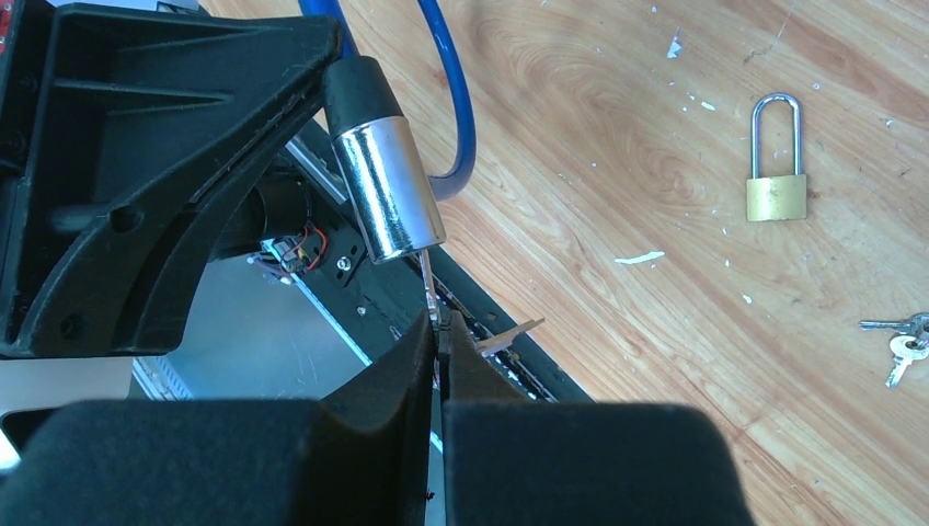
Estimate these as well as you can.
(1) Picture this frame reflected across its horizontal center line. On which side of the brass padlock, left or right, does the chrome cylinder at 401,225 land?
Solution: left
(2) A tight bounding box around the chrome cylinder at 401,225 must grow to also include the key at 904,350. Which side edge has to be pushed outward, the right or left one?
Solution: right
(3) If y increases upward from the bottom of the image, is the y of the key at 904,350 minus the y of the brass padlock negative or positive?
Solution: negative
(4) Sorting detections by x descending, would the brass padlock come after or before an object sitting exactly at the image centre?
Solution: before
